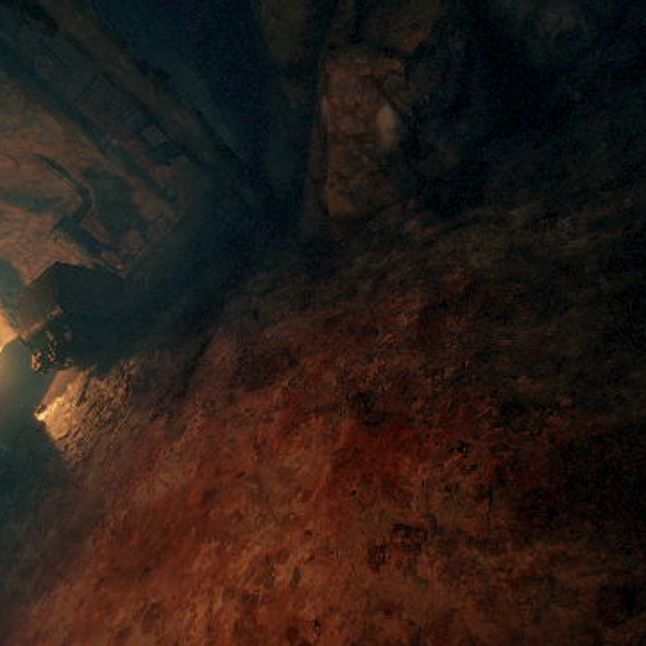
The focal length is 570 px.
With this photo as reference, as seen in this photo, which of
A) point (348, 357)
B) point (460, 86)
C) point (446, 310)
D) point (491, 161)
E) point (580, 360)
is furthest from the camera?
point (460, 86)

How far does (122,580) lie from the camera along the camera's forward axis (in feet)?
14.4

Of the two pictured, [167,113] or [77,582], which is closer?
[77,582]

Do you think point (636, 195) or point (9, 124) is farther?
point (9, 124)

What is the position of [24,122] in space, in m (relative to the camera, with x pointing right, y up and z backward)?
(-5.14, 3.39, -10.19)

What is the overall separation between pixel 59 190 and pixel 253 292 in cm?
763

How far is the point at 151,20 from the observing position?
28.9ft

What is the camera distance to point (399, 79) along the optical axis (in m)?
4.47

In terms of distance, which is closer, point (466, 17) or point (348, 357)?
point (348, 357)

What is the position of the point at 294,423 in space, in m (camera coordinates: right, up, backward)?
(-0.21, -0.74, -4.07)

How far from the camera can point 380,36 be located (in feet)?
15.0

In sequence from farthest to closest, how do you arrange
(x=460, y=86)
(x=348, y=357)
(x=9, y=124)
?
1. (x=9, y=124)
2. (x=460, y=86)
3. (x=348, y=357)

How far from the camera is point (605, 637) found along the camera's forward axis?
6.30 ft

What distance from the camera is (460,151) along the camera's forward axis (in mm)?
4771

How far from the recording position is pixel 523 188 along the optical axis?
12.8 feet

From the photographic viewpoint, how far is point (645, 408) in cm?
243

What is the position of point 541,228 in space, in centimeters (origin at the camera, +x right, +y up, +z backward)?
(134, 56, -359)

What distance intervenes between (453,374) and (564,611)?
1.45m

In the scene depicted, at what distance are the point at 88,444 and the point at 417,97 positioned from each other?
5.17m

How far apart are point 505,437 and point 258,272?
4.06 m

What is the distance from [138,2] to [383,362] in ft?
25.2

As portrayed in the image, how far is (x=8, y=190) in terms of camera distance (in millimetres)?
11772

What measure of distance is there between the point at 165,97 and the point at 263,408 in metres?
3.84
